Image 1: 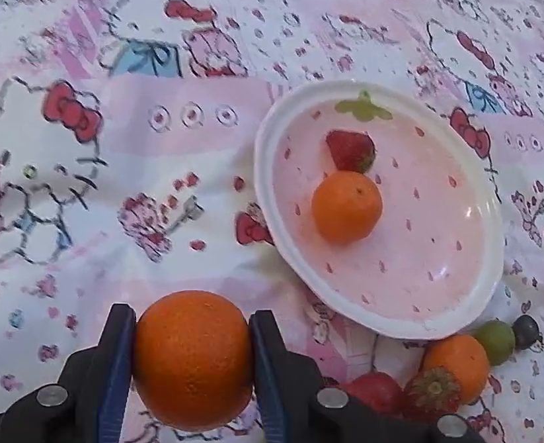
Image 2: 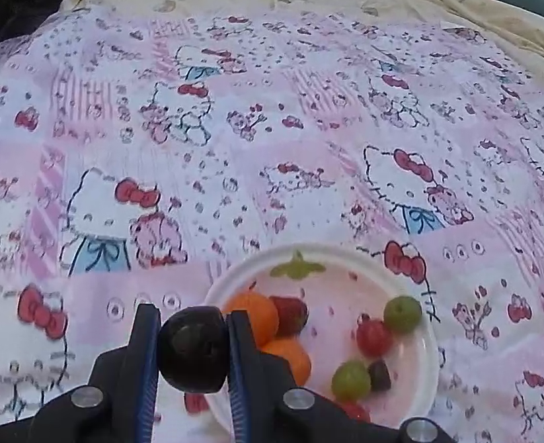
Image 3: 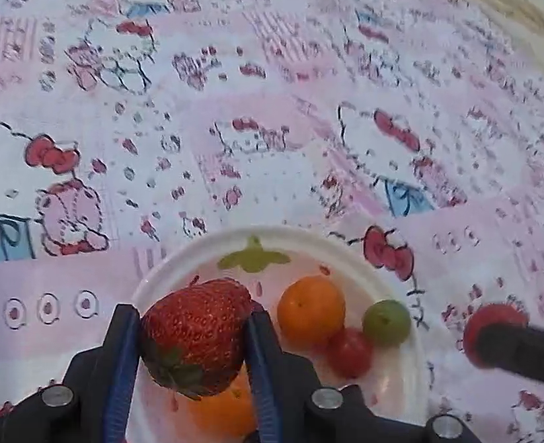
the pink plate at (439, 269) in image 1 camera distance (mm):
275
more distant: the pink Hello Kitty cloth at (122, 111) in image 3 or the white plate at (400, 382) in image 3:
pink Hello Kitty cloth
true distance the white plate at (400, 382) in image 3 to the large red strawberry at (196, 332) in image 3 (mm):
193
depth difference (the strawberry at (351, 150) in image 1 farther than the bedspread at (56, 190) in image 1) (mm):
62
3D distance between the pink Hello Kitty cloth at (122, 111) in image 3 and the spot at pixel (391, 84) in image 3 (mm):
313
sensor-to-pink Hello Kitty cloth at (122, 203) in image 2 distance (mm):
366
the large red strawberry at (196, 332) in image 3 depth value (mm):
111
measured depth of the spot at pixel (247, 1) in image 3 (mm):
496
